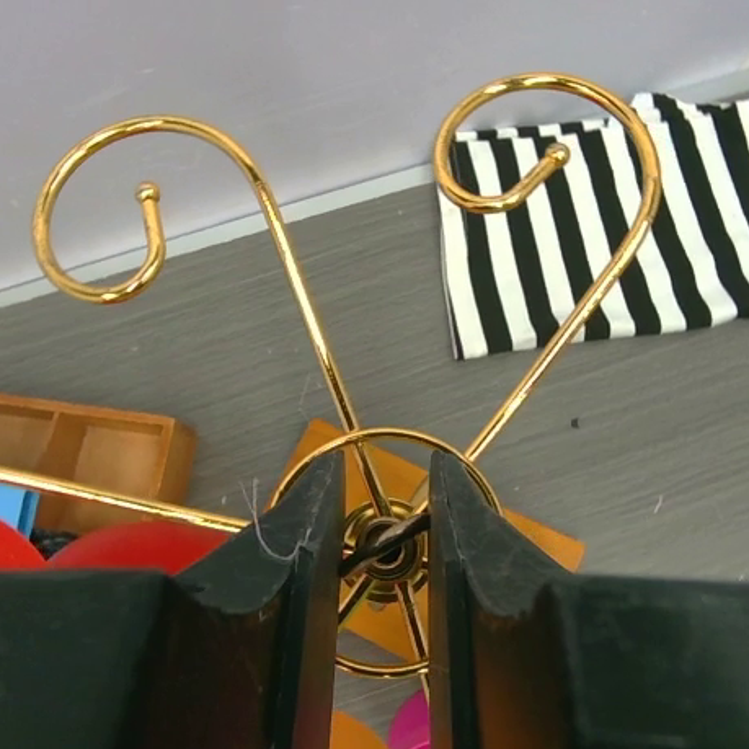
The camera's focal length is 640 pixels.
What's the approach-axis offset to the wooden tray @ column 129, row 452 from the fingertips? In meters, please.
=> Looking down the gripper's axis, the fingertips are behind the wooden tray @ column 129, row 452 by 0.189 meters.
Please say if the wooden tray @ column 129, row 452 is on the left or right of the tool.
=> Compared with the jaws, the wooden tray @ column 129, row 452 is off to the left.
